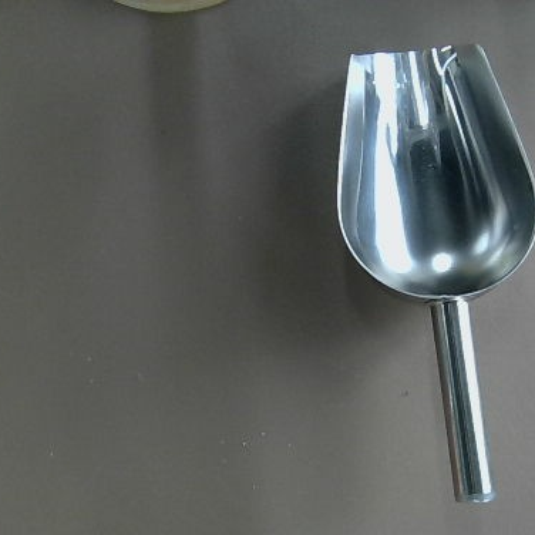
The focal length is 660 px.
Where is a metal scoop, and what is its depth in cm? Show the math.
Location: (436, 192)
Opposite edges: (423, 50), (467, 500)
Span in the image = √((467 − 423)² + (500 − 50)²) = 452 px
Actual span ≈ 23.3 cm
Depth = focal length × actual span / span in the image = 660 × 23.3 / 452 = 34.0 cm
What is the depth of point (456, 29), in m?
0.361
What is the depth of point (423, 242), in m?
0.329
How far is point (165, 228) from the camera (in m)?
0.355
